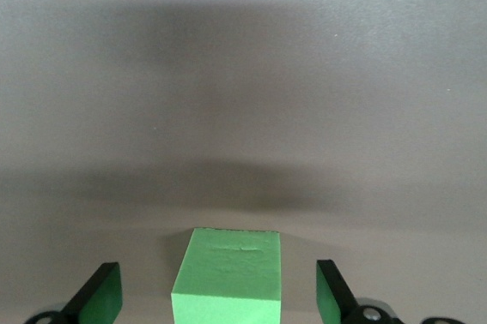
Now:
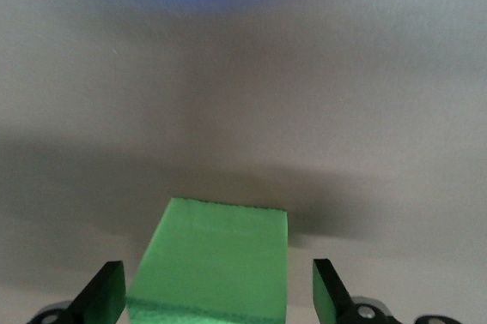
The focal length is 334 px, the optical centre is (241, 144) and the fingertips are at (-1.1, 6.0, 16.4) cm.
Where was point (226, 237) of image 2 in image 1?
[236, 251]
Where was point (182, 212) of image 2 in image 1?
[203, 237]
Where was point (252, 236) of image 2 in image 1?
[255, 250]
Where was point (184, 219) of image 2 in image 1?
[205, 241]
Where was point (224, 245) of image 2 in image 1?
[236, 257]
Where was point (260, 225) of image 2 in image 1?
[260, 242]
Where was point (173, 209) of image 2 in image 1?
[196, 236]
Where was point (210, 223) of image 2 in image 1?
[224, 243]
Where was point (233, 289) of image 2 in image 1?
[245, 285]
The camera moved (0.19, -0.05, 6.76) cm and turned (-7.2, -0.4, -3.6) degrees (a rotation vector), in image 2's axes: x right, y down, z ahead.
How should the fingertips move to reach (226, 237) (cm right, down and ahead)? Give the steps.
In image 1: (236, 251)
Lens distortion: small
With the camera's turn undone = (236, 251) rotated by (7.2, 0.4, 3.6) degrees = (233, 206)
Parallax in y = 206 - 237 = -31 px
Pixels from centre = 206 - 144 = 62 px
Depth = (focal length * move down - pixels from centre * move ahead) / parallax = (334 * (-0.05) - 62 * 6.76) / (-31) = (-16.7 - 419.12) / (-31) = -435.82 / (-31) = 14.1 cm
Right of the camera = (x - centre x) * depth / focal length = (226 - 241) * 14.1 / 334 = -0.6 cm
Down from the camera = (y - centre y) * depth / focal length = (237 - 144) * 14.1 / 334 = 3.9 cm
From the fingertips = (right, down, depth) - fingertips = (-0.6, 3.9, 14.1) - (-1.1, 6.0, 16.4) = (0.5, -2.1, -2.3) cm
Would the fingertips close on that exact spot? no
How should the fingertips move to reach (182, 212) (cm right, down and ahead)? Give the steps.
In image 1: (203, 237)
Lens distortion: small
With the camera's turn undone = (203, 237) rotated by (7.2, 0.4, 3.6) degrees = (202, 191)
Parallax in y = 191 - 212 = -21 px
Pixels from centre = 191 - 144 = 47 px
Depth = (focal length * move down - pixels from centre * move ahead) / parallax = (334 * (-0.05) - 47 * 6.76) / (-21) = (-16.7 - 317.72) / (-21) = -334.42 / (-21) = 15.9 cm
Right of the camera = (x - centre x) * depth / focal length = (182 - 241) * 15.9 / 334 = -2.8 cm
Down from the camera = (y - centre y) * depth / focal length = (212 - 144) * 15.9 / 334 = 3.2 cm
From the fingertips = (right, down, depth) - fingertips = (-2.8, 3.2, 15.9) - (-1.1, 6.0, 16.4) = (-1.7, -2.8, -0.5) cm
Would the fingertips close on that exact spot? no
